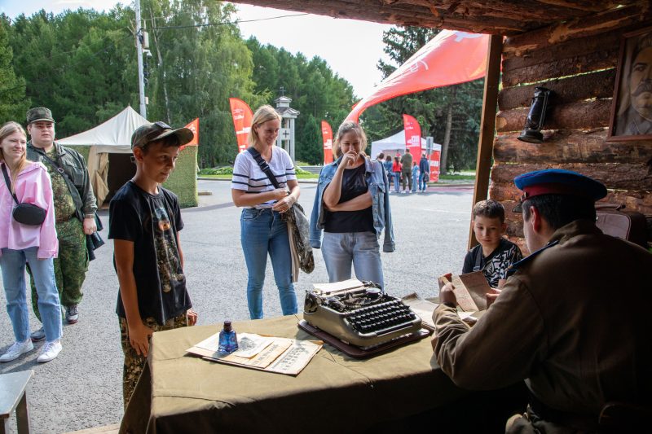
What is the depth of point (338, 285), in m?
2.24
